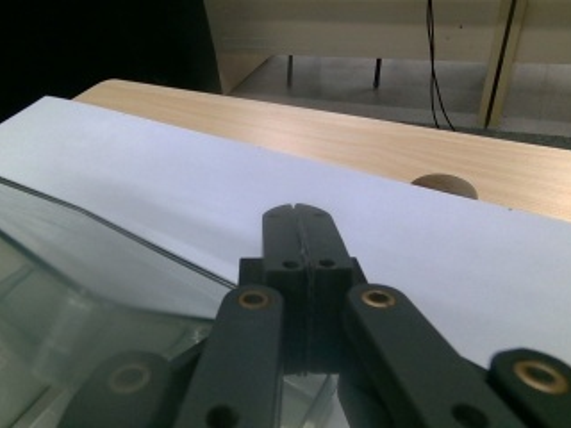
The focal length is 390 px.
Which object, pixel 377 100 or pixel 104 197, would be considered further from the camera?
pixel 377 100

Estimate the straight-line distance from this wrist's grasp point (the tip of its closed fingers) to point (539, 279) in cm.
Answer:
17.3

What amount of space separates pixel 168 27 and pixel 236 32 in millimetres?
523

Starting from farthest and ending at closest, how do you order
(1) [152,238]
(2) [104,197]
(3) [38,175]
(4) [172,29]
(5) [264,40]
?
(5) [264,40] → (4) [172,29] → (3) [38,175] → (2) [104,197] → (1) [152,238]

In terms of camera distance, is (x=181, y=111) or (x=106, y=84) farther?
(x=106, y=84)

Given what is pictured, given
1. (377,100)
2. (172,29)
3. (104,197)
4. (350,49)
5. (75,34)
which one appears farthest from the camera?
(377,100)

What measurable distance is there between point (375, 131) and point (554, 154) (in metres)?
0.142

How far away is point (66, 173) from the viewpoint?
14.76 inches

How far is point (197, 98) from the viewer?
1.621 ft

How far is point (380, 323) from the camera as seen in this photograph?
0.064 m

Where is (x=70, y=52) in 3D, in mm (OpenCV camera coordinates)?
(-509, -383, 880)

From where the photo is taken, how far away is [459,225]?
0.826 ft

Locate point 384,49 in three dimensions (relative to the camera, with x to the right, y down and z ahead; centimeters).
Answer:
(33.8, -56.7, 135.0)

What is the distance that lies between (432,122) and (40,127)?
1364 mm

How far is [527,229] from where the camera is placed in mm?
243

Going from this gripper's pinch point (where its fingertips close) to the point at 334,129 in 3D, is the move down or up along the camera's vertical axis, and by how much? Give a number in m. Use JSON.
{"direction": "up", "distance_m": 0.091}

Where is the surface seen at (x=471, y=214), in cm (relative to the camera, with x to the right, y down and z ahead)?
(11.9, 0.1, 25.7)

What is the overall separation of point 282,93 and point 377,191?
5.487 feet

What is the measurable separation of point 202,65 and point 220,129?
96.4 centimetres

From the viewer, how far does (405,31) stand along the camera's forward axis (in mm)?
1280

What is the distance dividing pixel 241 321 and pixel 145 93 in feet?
1.776

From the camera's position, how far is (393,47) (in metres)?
1.335

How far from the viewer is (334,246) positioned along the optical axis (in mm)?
91

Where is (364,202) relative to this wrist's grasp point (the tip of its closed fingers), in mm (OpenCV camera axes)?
(55, -15, 167)

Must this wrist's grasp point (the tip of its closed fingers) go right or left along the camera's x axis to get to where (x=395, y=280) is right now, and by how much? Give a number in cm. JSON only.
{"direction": "right", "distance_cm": 6.2}

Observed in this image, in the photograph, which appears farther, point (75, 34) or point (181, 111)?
point (75, 34)

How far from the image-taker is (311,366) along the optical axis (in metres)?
0.082
